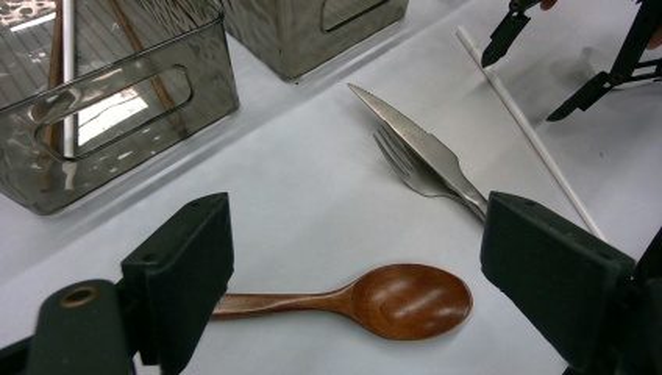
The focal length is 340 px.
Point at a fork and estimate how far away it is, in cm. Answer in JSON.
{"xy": [417, 175], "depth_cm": 23.8}
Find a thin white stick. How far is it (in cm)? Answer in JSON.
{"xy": [466, 38], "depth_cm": 32.0}
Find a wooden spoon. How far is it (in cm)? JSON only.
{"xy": [408, 300], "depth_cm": 18.8}
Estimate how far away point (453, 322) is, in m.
0.180
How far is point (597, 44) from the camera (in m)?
0.329
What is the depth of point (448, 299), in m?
0.186
